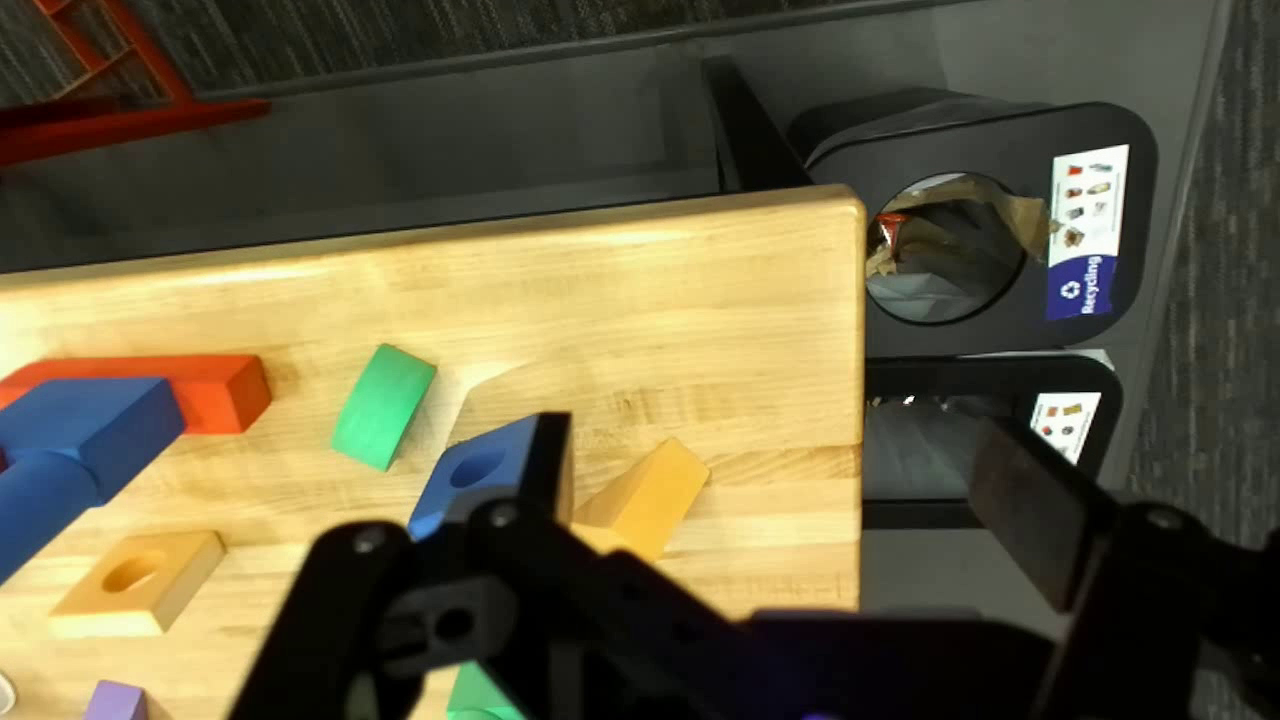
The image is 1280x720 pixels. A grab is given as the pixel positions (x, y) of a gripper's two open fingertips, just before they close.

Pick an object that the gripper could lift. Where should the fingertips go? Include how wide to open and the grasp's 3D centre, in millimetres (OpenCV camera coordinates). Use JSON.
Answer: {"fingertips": [[342, 379], [432, 420]], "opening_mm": 59, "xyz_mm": [-156, 25, 454]}

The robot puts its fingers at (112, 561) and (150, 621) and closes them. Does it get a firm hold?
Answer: Yes

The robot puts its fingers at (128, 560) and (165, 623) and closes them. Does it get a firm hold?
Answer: Yes

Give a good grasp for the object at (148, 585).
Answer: [[69, 580], [201, 595]]

